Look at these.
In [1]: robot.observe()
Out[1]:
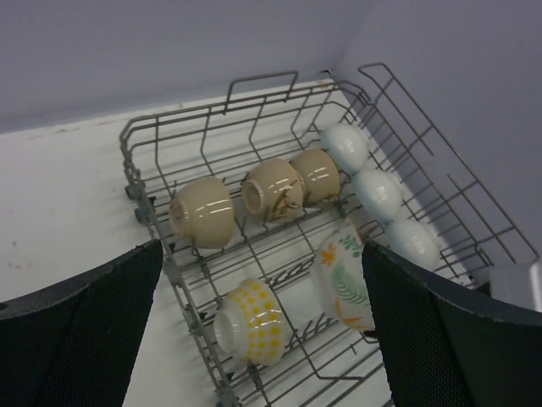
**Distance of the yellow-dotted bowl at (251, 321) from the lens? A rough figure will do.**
The yellow-dotted bowl at (251, 321) sits about 413 millimeters away.

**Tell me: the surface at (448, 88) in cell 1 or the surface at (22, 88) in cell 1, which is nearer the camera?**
The nearer one is the surface at (22, 88) in cell 1.

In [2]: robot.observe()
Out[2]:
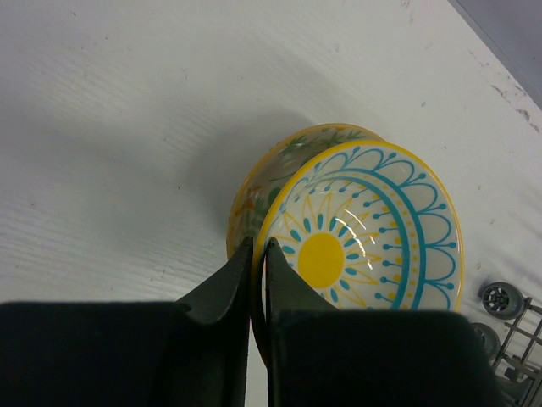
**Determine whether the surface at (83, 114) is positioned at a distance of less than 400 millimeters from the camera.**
Yes.

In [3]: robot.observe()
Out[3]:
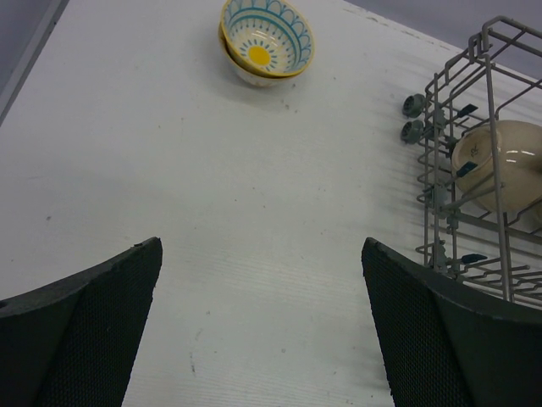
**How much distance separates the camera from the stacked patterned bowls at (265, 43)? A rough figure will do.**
It's 446 millimeters away.

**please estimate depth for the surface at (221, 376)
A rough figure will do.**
Its depth is about 330 millimeters.

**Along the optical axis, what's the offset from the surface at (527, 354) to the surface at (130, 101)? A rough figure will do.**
The gap is 342 millimeters.

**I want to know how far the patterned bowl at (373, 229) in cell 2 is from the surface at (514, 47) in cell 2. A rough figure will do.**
Estimated: 230 millimeters.

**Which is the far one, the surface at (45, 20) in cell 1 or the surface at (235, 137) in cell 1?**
The surface at (235, 137) in cell 1 is the farther one.

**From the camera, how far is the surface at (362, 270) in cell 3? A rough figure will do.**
Estimated at 407 millimeters.

